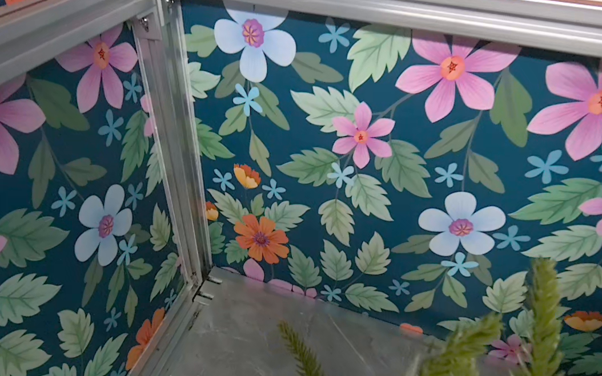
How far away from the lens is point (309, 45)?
0.391 m

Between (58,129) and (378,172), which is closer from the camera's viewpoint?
(58,129)

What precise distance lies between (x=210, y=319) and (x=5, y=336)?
26.0 cm

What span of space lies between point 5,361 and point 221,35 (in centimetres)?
35.9

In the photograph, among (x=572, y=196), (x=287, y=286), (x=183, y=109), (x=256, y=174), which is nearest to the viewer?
(x=572, y=196)

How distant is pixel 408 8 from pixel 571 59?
137 mm

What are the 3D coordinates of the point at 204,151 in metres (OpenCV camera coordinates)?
(-0.128, -0.042, 0.502)

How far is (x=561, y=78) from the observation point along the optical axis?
34.1cm

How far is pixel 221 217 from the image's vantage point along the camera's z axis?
55.5 centimetres

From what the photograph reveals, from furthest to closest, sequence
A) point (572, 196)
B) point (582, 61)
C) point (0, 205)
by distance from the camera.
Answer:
point (572, 196) > point (582, 61) > point (0, 205)

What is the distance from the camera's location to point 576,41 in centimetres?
30.2

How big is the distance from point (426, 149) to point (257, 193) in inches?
8.58

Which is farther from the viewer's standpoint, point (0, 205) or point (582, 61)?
point (582, 61)

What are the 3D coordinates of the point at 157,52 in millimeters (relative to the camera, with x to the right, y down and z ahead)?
(-152, -131, 412)

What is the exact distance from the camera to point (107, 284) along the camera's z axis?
1.417ft

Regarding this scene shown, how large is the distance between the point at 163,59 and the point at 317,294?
14.38 inches

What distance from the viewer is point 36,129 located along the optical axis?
0.315 meters

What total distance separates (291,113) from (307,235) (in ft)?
0.538

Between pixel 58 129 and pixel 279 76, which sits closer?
pixel 58 129

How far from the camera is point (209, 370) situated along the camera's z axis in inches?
18.68

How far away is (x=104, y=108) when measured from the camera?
1.261ft

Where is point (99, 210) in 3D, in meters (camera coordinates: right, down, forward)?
(-0.218, 0.024, 0.401)

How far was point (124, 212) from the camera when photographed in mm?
440
